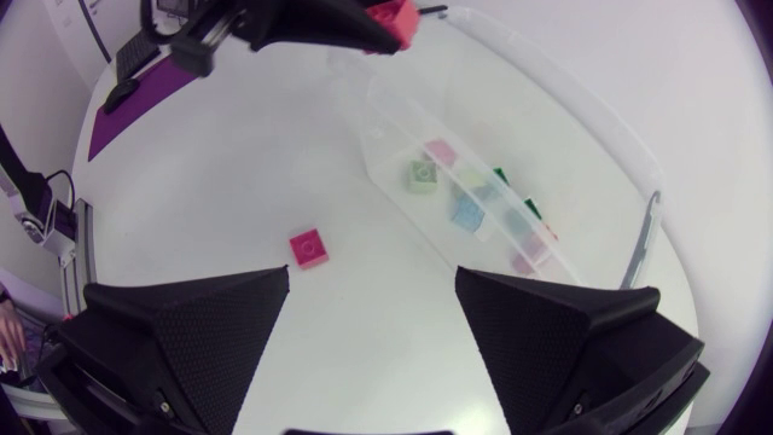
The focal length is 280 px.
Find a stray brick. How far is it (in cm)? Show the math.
Pixel: (307, 247)
Edge pixels: (294, 255), (323, 243)
Apparent size = √((323 - 294)² + (255 - 243)²) = 31 px
Actual size ≈ 3.3 cm
Depth = focal length × actual size / apparent size = 280 × 3.3 / 31 = 29.8 cm
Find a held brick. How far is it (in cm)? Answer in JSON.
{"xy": [393, 22], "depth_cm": 12.6}
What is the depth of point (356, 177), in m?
0.338
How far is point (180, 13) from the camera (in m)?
0.530
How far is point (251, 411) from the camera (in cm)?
20.5
